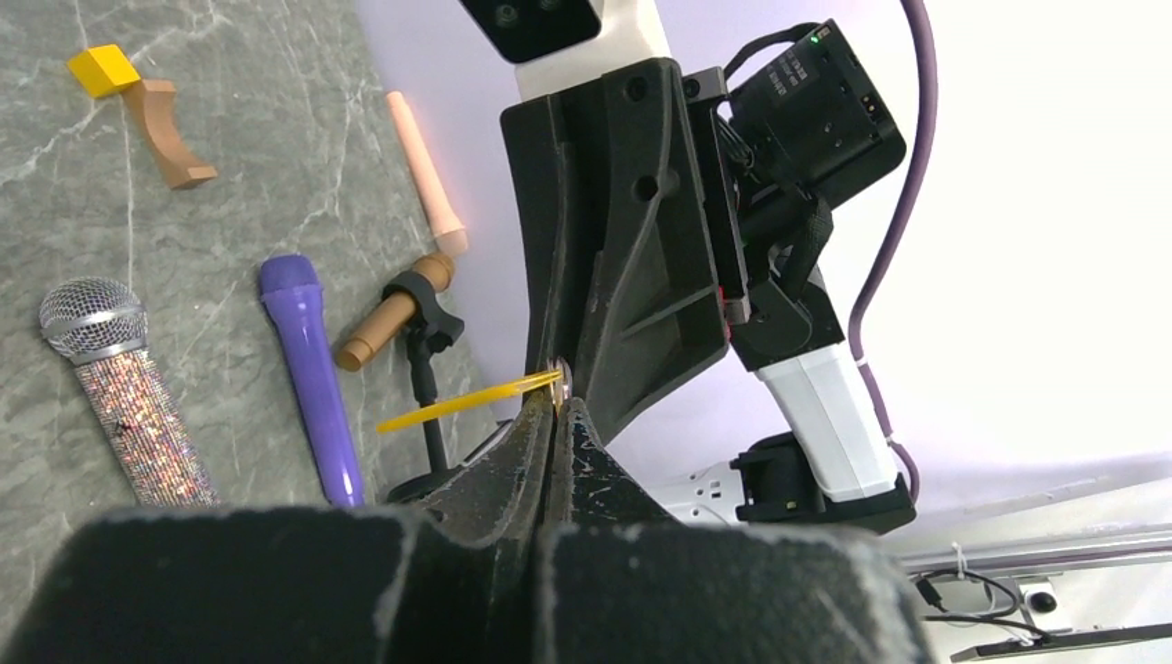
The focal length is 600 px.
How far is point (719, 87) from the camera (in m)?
0.20
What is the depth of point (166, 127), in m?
0.46
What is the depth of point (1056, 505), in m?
0.77
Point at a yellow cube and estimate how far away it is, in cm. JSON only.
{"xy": [100, 65], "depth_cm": 40.6}
